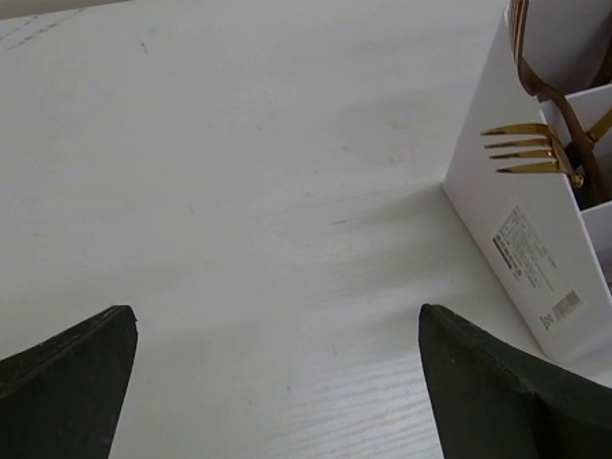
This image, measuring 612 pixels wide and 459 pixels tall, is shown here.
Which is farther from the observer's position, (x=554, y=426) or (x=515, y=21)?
(x=515, y=21)

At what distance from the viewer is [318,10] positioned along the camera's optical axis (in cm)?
47.3

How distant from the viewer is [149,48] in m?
0.44

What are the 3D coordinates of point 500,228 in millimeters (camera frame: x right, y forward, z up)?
(114, 314, 1)

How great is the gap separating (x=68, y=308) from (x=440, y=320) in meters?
0.26

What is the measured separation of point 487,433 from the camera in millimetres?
95

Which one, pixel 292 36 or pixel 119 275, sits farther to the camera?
pixel 292 36

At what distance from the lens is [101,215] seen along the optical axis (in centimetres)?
34.8

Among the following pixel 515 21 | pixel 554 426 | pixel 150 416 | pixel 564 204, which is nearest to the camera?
pixel 554 426

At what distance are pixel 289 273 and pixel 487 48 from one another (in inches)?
10.66

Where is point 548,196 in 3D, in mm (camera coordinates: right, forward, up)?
(119, 264, 16)

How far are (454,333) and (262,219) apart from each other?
246mm

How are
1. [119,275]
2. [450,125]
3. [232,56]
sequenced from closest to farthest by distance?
1. [119,275]
2. [450,125]
3. [232,56]

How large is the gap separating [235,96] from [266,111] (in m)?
0.03

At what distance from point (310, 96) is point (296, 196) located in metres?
0.10

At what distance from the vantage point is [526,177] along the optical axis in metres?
0.28

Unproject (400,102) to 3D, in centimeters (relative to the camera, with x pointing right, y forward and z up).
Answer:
(7.2, 41.6, 9.7)

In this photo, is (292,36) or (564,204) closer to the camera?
(564,204)

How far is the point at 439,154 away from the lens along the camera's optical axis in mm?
389

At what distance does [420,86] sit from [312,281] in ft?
0.64

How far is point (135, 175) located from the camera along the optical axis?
36.8 centimetres

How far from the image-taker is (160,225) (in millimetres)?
346

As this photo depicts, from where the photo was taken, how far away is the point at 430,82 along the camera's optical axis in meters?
0.43
